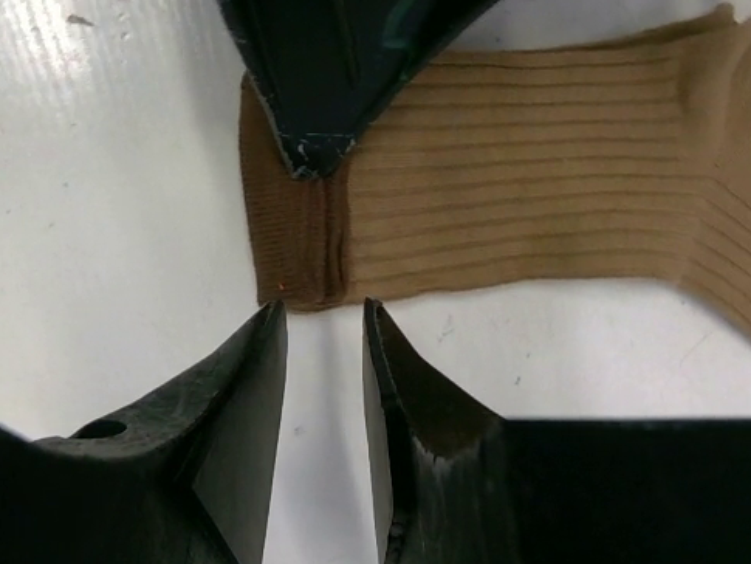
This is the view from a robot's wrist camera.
left or right from the gripper to the ribbed tan sock:
right
the ribbed tan sock approach-axis distance ahead of gripper:
3 in
